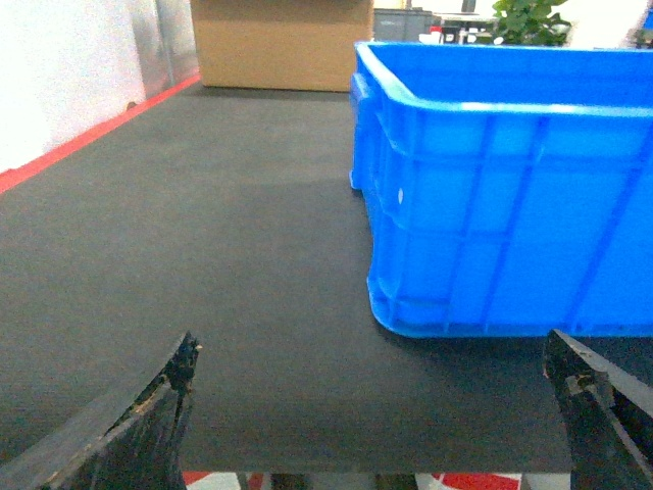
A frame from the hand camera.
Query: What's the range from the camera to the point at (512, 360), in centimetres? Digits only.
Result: 29.6
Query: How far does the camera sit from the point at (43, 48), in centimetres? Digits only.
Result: 66.8
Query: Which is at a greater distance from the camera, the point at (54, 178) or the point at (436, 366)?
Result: point at (54, 178)
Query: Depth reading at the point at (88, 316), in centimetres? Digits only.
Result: 32.2
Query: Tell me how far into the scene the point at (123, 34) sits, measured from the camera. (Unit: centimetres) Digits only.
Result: 91.1
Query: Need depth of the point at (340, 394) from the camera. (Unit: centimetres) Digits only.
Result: 27.2
